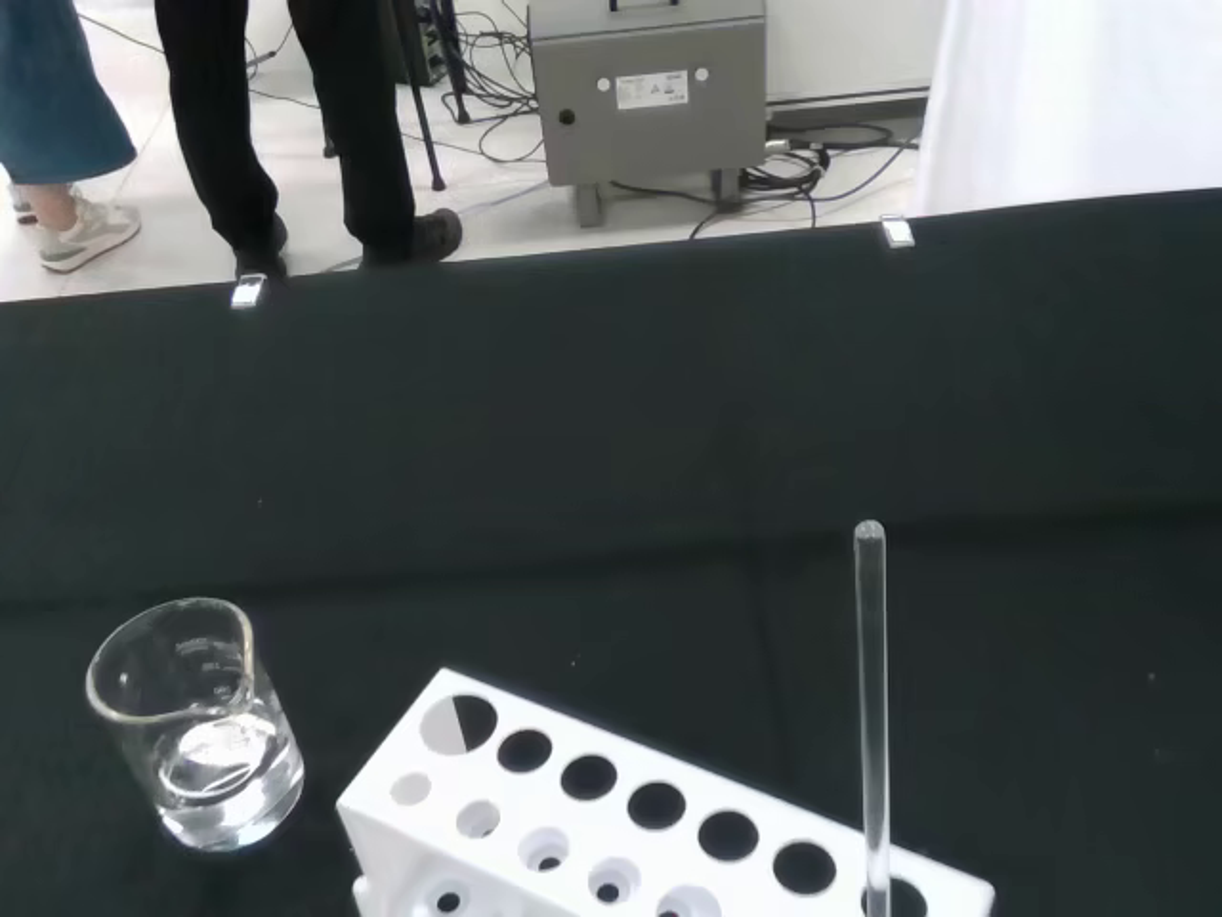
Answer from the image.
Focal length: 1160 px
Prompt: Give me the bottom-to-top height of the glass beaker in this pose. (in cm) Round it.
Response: 10 cm.

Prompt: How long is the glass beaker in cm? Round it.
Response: 11 cm.

